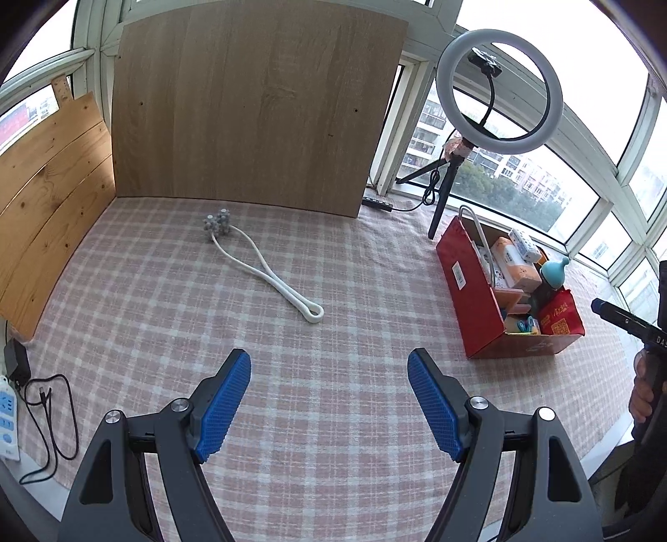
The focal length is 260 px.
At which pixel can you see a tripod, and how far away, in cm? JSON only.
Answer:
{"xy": [447, 185], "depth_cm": 45.8}

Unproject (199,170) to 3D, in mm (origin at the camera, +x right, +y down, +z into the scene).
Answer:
(-247, -214, 408)

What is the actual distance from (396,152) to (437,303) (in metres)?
0.33

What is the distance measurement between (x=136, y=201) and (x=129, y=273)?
0.21 metres

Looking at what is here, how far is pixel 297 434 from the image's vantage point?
244mm

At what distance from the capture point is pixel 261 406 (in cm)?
25.5

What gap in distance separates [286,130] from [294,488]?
510 mm

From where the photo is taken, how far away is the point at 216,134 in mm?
368

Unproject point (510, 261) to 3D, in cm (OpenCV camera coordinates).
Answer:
(35.5, -4.2, 41.3)

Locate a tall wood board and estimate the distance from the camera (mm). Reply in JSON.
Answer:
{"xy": [259, 104], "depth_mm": 344}

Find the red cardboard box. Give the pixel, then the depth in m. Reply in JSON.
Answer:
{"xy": [471, 300], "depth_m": 0.359}

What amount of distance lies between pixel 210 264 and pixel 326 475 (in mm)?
327

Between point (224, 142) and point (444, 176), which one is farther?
point (444, 176)

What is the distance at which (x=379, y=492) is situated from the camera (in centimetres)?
21.3

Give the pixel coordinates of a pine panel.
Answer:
(46,179)

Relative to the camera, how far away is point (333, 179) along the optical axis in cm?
44.3

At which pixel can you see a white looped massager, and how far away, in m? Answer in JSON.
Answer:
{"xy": [267, 267], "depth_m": 0.369}

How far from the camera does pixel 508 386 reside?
325mm

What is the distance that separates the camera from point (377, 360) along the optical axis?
0.32 meters

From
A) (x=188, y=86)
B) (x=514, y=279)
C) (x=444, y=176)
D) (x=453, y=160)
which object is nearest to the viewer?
(x=188, y=86)

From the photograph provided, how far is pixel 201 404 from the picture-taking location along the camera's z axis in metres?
0.07

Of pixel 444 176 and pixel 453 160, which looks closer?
pixel 453 160
